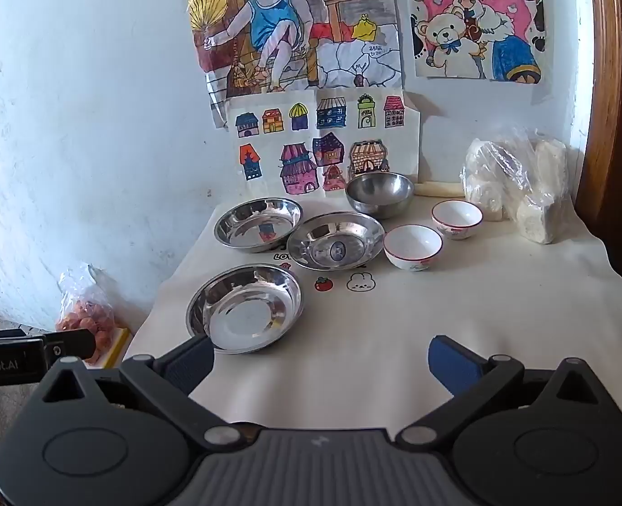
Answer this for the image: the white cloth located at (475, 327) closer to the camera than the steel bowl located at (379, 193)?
yes
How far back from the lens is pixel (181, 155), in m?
Maybe 0.697 metres.
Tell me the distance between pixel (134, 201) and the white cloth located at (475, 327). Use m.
Close to 0.820 metres.
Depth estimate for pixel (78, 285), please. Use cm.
Roughly 100.1 centimetres.
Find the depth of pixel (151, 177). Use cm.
Around 74.1 centimetres.
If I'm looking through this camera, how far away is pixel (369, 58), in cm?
Roughly 52.3 centimetres from the viewpoint.
